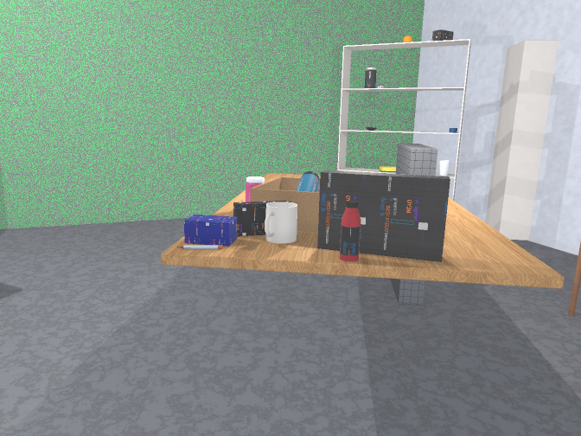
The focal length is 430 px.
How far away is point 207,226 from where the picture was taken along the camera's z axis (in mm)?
1134

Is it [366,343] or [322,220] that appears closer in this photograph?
[322,220]

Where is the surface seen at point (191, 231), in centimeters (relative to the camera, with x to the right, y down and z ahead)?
(-26.2, 3.6, 114.5)

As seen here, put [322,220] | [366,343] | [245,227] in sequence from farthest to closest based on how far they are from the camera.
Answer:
[366,343] > [245,227] > [322,220]

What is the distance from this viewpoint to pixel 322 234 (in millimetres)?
1127

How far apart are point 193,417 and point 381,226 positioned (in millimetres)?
897

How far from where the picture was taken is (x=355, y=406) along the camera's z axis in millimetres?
1493

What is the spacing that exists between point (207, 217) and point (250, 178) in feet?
1.27

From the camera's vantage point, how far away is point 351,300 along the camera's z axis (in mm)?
2369

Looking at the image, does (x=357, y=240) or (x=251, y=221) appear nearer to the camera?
(x=357, y=240)

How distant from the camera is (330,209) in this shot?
110.6 cm

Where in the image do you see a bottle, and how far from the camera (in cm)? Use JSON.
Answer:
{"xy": [350, 233], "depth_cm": 102.2}

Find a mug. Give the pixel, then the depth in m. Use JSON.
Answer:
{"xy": [281, 222], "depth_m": 1.163}

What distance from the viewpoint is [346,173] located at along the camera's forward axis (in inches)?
42.50

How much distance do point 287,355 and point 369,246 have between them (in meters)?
0.89

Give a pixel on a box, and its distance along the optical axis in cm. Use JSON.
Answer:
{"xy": [386, 212], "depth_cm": 106.5}

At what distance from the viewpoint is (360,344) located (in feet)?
6.25

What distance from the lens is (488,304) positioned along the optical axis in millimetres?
2373

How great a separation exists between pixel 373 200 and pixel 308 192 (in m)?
0.26

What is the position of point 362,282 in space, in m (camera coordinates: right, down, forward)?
(0.438, 0.391, 2.640)
